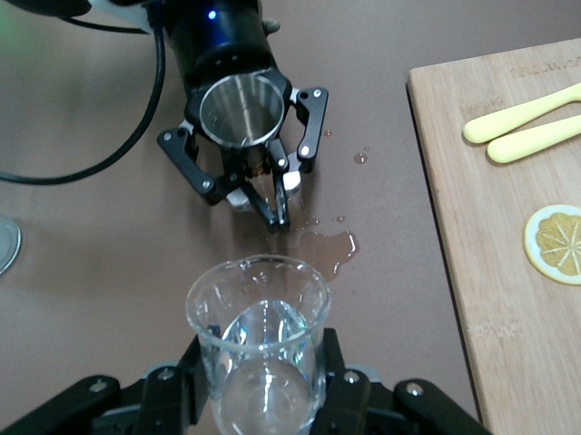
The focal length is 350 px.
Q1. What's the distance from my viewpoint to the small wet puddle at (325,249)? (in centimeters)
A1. 30.1 centimeters

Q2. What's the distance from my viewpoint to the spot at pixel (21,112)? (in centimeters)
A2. 42.1 centimeters

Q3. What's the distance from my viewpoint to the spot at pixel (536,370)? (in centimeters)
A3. 23.2 centimeters

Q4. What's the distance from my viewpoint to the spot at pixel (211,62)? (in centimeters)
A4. 21.0 centimeters

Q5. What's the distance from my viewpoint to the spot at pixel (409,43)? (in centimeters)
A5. 35.4 centimeters

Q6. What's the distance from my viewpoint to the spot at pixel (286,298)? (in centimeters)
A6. 16.7 centimeters

